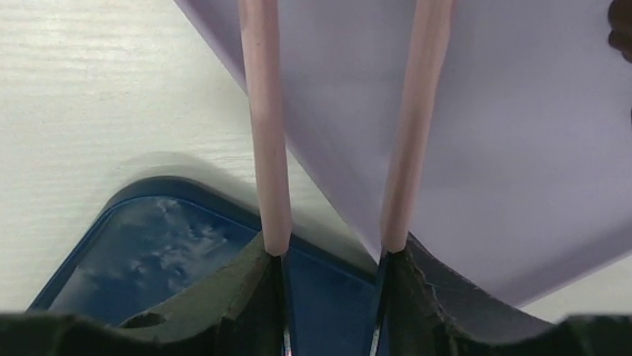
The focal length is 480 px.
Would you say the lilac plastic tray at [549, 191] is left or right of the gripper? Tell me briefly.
Compared with the jaws, the lilac plastic tray at [549, 191] is off to the right.
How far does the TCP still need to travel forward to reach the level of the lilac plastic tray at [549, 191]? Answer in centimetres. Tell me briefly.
The approach depth from the fingertips to the lilac plastic tray at [549, 191] is about 3.0cm.
